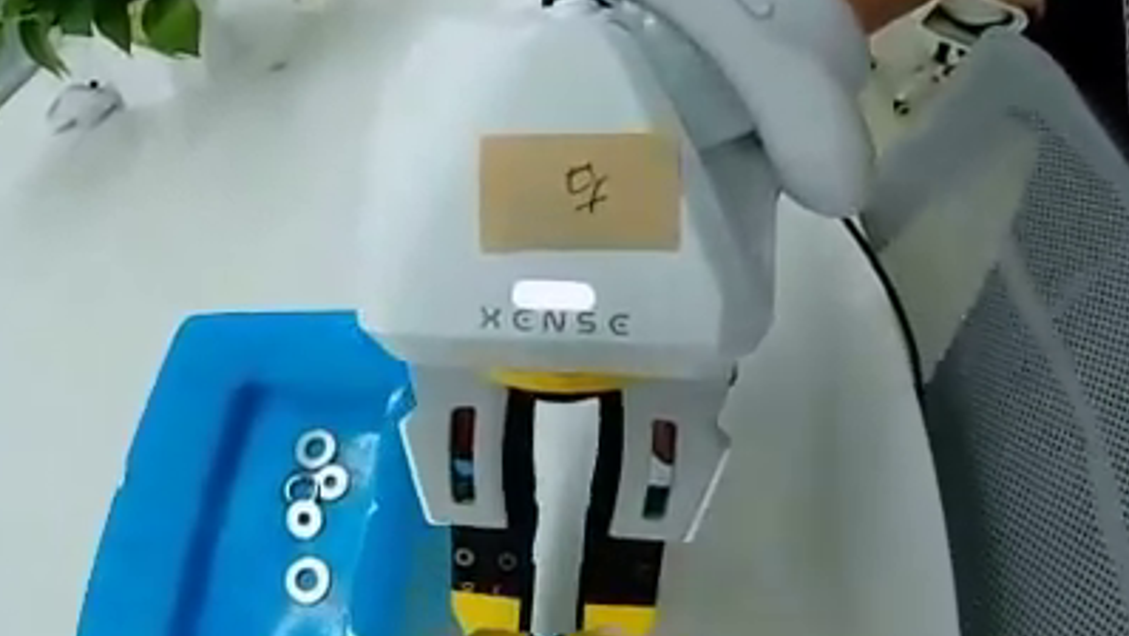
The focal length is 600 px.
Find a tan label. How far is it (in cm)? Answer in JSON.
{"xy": [560, 191], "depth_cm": 7.3}
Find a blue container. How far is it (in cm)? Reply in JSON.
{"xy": [194, 628], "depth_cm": 21.0}
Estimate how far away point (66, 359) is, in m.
0.305
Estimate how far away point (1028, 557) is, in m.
0.215
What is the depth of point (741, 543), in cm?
22.9
